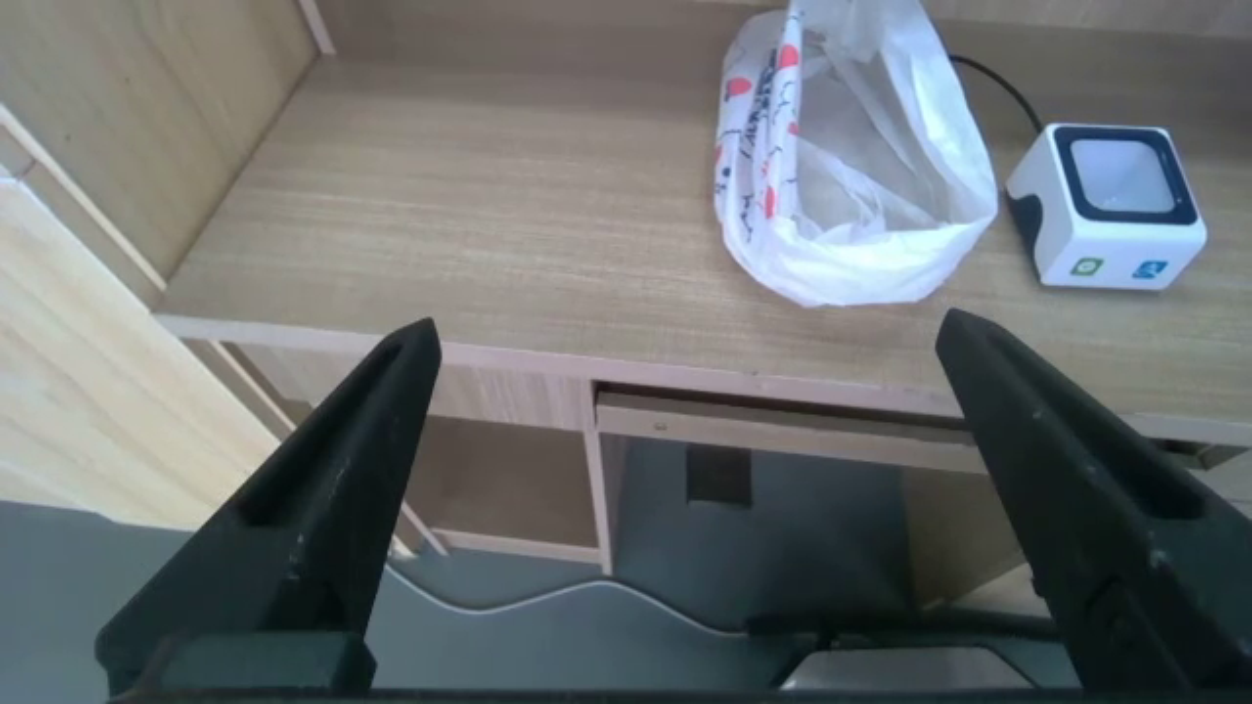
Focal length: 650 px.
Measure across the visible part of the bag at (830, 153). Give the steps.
True size ≈ 18.7 cm
Edge pixels: (716, 153), (986, 153)
Size in pixels = 986 − 716 = 270 px
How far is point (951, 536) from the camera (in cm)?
93.1
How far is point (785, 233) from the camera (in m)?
0.417
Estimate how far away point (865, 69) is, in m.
0.591
